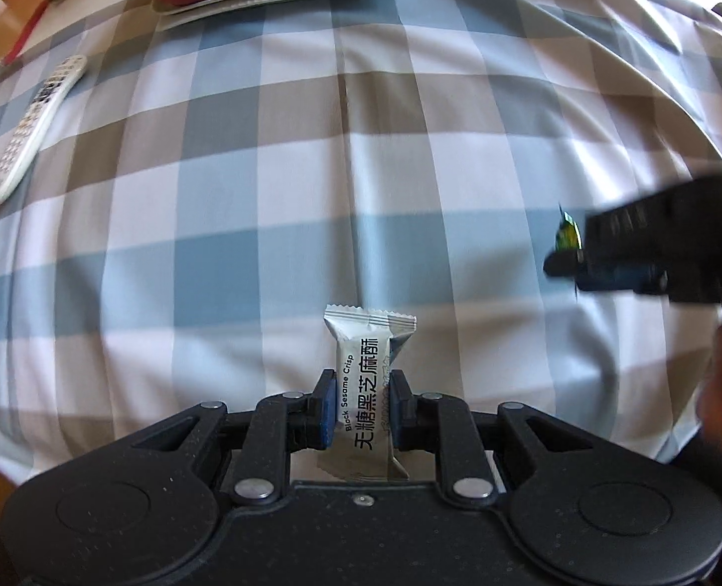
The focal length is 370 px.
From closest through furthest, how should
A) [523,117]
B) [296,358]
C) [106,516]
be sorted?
[106,516], [296,358], [523,117]

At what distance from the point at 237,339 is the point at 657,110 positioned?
431 mm

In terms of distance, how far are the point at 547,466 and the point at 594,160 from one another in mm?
286

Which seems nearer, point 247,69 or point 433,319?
point 433,319

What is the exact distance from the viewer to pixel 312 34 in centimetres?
26.8

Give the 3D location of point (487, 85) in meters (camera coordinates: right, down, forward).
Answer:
(0.105, -0.173, 0.261)

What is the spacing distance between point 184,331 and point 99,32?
395 mm

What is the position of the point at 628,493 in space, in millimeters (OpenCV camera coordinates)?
(50, 38, 48)

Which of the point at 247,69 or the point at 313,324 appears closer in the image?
the point at 313,324

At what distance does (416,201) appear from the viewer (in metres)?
0.243

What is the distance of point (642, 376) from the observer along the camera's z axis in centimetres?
22.4

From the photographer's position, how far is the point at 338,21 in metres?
0.270

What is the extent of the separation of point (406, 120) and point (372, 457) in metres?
0.228

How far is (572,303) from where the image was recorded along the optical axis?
0.232 m

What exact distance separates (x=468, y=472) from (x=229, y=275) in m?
0.206

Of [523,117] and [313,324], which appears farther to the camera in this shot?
[523,117]

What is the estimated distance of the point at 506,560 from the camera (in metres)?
0.042

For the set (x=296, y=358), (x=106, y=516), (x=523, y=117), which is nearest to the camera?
(x=106, y=516)

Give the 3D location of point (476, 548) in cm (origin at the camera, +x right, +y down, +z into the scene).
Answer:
(1.8, 4.0, 4.5)

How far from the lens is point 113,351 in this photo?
0.218m

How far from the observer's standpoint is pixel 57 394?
0.216 meters

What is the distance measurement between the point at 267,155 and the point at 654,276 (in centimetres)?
26.1

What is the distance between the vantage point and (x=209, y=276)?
234mm
